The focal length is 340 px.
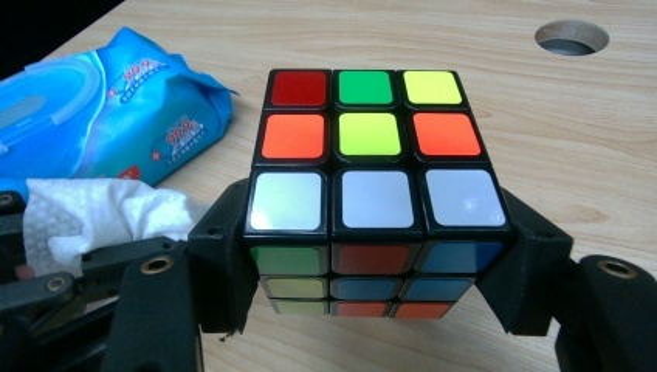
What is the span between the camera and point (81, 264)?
0.118 meters

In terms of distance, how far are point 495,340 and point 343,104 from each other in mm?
132

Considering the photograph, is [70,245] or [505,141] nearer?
[70,245]

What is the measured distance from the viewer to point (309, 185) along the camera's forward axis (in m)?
0.077

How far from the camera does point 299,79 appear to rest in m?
0.095

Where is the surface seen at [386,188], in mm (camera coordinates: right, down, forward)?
(13, 1, 76)

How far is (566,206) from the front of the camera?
0.183 metres

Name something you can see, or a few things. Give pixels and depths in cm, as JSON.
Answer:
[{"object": "colour cube", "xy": [364, 155], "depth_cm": 8.0}]

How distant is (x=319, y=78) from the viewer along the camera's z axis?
0.313 ft

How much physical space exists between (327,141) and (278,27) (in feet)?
1.051

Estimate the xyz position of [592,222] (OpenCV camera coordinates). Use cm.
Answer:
(13.9, 1.9, 17.5)

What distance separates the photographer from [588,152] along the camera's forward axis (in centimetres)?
20.1

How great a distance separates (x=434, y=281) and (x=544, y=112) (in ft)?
0.644

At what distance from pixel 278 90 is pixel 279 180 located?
1.17 inches

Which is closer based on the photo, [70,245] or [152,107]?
[70,245]

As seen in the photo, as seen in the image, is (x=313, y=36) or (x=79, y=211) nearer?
(x=79, y=211)

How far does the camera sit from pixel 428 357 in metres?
0.153

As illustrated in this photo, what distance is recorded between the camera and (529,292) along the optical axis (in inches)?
2.76
